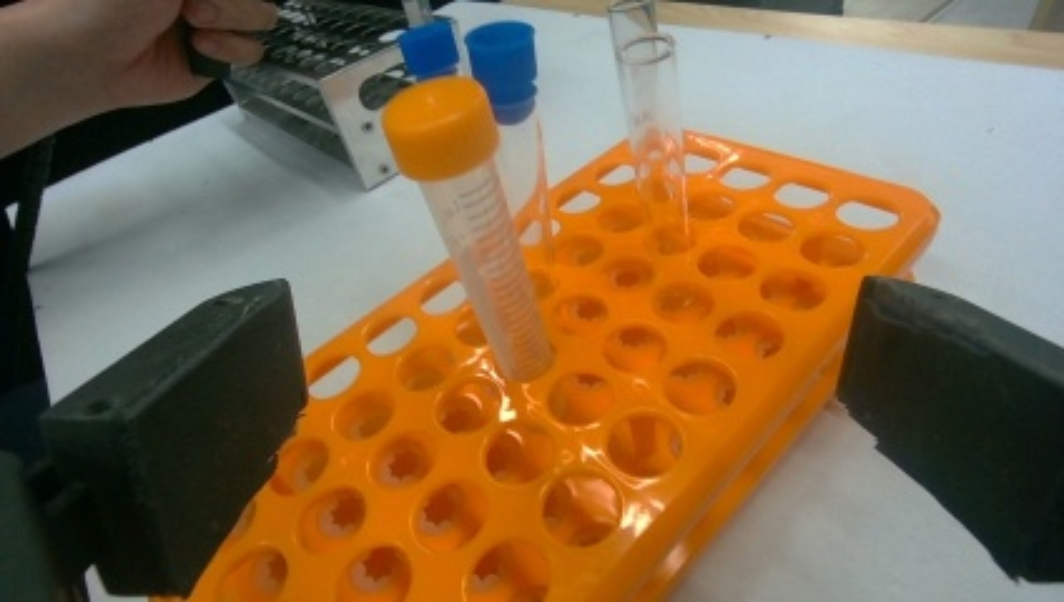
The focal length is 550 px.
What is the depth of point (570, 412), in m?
0.152
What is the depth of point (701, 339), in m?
0.155
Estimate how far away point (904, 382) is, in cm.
7.6
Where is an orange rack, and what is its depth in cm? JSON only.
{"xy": [754, 264], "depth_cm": 17.4}
